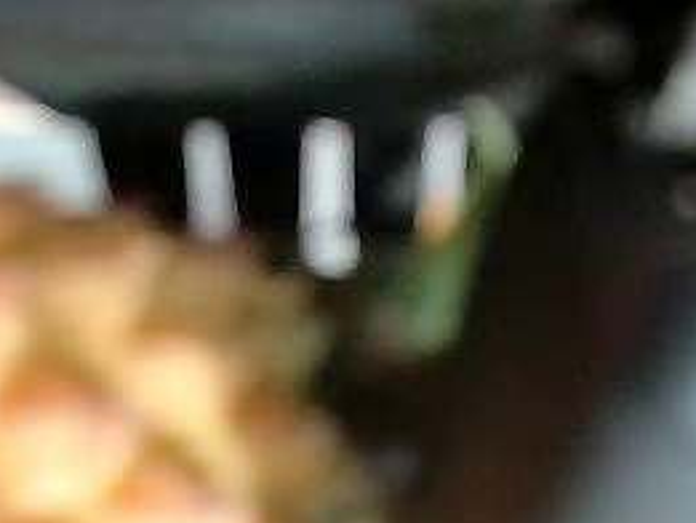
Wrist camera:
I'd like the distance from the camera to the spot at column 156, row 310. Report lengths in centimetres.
10.4 cm
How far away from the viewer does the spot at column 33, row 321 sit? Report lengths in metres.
0.091 m
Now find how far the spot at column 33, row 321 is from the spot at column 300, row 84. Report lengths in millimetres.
47 mm
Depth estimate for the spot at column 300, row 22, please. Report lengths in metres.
0.100 m
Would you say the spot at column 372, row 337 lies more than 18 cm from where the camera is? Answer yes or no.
no
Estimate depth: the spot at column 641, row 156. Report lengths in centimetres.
9.3 cm
